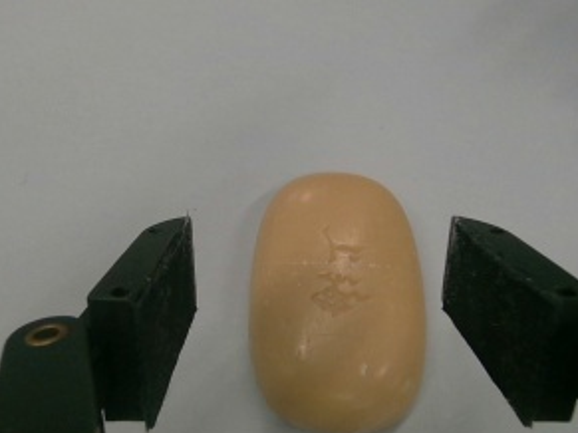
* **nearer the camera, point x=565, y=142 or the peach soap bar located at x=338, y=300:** The peach soap bar located at x=338, y=300.
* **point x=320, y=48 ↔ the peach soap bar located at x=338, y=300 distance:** 0.147 metres.
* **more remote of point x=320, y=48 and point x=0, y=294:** Point x=320, y=48.
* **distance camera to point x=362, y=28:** 0.234 metres.
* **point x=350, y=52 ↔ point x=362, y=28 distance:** 0.020 metres.
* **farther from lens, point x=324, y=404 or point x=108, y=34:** Point x=108, y=34.
